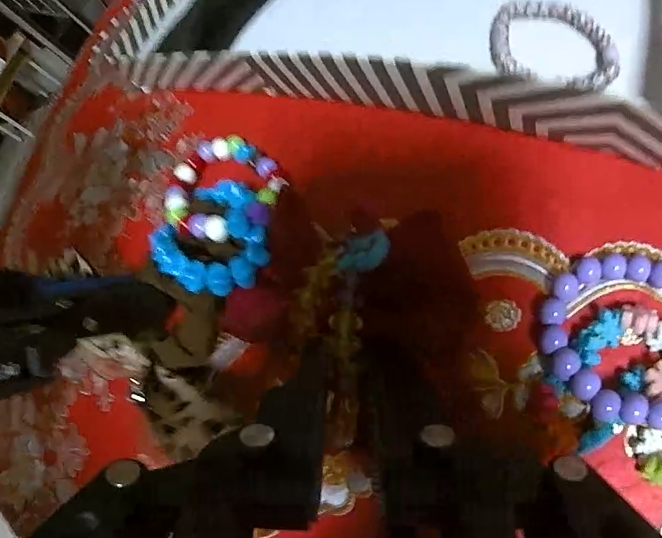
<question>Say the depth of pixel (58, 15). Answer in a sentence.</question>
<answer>From where the picture was taken, pixel (58, 15) is about 166.5 cm away.</answer>
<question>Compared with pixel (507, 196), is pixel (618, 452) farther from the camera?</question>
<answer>no</answer>
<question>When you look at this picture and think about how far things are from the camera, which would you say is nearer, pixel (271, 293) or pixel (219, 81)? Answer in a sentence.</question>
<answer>Comparing pixel (271, 293) with pixel (219, 81), the nearer to the camera is pixel (271, 293).</answer>
